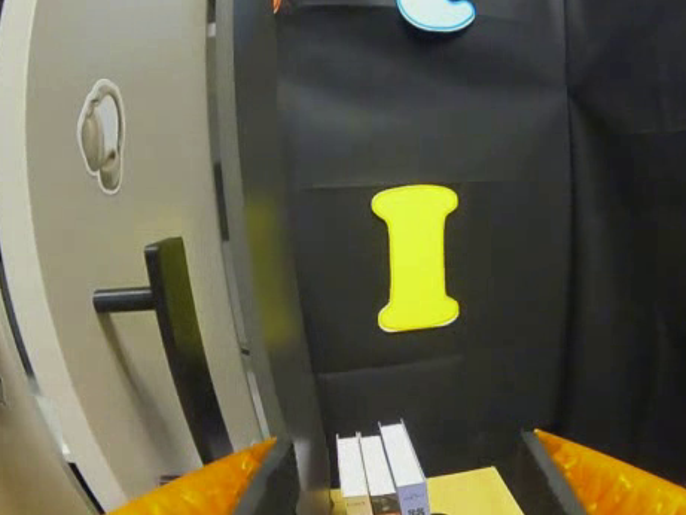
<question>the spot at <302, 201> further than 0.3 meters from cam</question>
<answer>Yes.</answer>
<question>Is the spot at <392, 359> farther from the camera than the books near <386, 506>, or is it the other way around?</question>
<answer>The spot at <392, 359>.</answer>
